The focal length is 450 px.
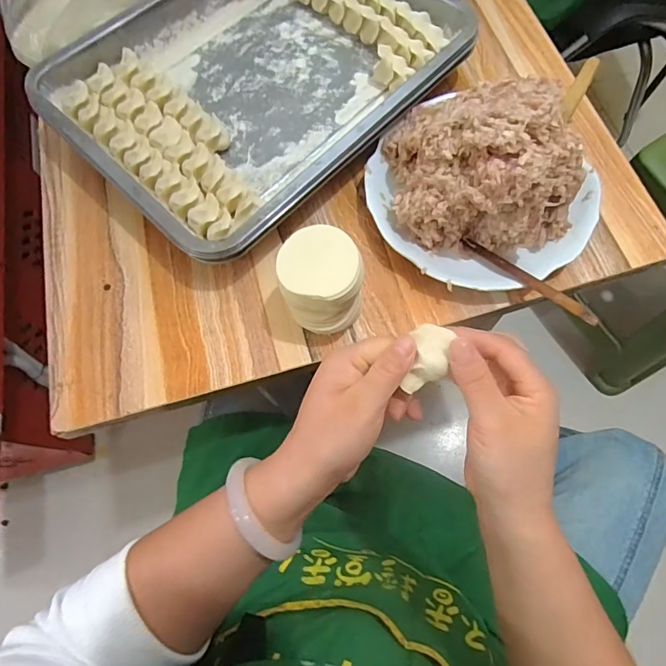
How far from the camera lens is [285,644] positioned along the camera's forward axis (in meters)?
0.350

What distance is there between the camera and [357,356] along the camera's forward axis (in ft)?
0.918

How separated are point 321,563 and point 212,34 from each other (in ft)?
1.894

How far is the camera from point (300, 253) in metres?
0.346

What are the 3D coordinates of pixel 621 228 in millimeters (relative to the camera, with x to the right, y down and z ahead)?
(290, -106, 422)

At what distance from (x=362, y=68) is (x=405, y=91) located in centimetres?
9.7

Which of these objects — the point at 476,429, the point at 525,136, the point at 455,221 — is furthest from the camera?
the point at 455,221

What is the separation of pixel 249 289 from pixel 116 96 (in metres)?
0.240

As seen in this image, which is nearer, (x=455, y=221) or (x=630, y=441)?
(x=455, y=221)

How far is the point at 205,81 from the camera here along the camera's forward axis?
19.18 inches

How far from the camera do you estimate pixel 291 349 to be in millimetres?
405

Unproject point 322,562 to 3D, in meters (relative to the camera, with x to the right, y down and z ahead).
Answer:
(-0.008, 0.222, 0.442)

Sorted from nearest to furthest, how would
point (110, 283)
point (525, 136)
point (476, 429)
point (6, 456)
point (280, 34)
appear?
point (476, 429) → point (525, 136) → point (110, 283) → point (280, 34) → point (6, 456)

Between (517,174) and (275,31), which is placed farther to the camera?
(275,31)

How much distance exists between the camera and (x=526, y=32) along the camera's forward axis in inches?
20.01

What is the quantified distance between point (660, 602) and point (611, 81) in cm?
138.9

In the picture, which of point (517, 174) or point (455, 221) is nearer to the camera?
point (517, 174)

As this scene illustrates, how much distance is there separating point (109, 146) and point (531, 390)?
0.435 m

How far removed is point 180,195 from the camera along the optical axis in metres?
0.418

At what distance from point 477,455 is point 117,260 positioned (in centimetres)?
38.3

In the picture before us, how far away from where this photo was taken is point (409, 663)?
347 mm

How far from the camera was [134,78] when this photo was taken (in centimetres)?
46.6

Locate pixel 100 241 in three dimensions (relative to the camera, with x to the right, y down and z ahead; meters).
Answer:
(-0.228, -0.091, 0.459)
